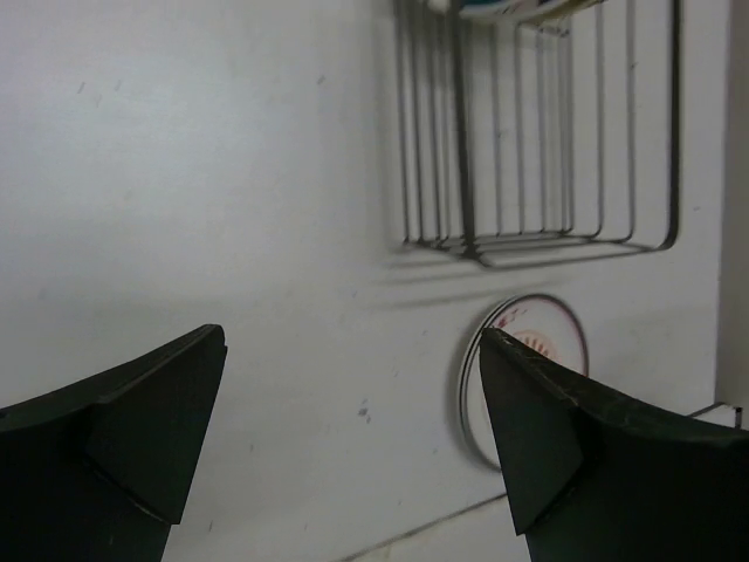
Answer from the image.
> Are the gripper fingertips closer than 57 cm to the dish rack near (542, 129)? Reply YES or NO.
YES
